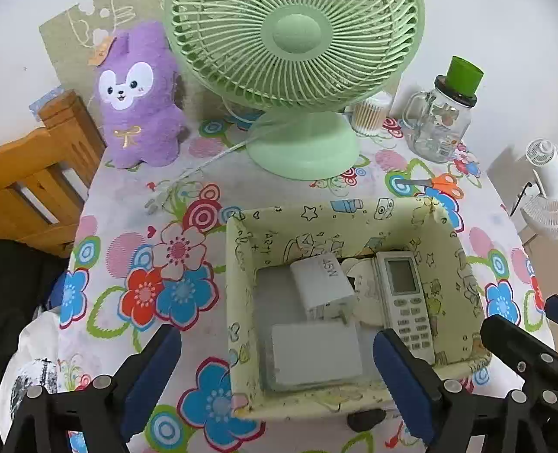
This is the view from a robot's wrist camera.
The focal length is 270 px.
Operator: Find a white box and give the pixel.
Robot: x=314, y=358
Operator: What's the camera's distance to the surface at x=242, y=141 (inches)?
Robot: 15.9 inches
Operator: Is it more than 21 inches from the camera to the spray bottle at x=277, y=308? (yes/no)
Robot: I don't see any spray bottle in this image.
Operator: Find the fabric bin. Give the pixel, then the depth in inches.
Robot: x=342, y=221, 8.7 inches
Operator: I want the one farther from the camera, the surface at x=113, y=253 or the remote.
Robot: the surface at x=113, y=253
